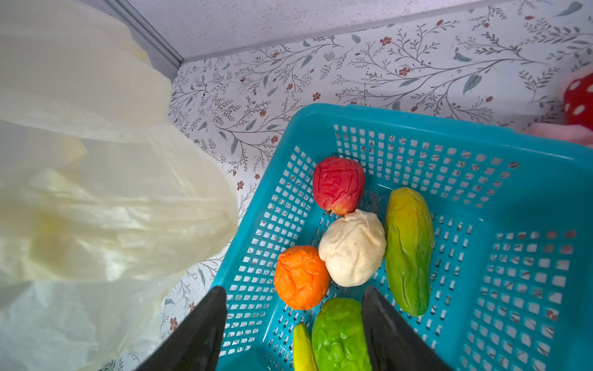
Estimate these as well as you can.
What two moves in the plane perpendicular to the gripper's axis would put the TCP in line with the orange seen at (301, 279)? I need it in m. right by 0.010 and down by 0.118
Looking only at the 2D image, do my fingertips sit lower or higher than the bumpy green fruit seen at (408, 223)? lower
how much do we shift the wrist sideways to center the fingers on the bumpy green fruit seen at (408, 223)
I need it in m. right by 0.121
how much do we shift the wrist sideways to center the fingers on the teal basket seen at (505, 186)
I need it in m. right by 0.194
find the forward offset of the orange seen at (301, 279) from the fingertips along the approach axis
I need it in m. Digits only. 0.107
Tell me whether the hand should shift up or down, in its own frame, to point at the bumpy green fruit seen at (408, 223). down
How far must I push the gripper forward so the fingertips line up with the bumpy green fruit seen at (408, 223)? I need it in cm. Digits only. 11.2
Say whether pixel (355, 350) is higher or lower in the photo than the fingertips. lower
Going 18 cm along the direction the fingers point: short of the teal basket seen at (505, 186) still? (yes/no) no
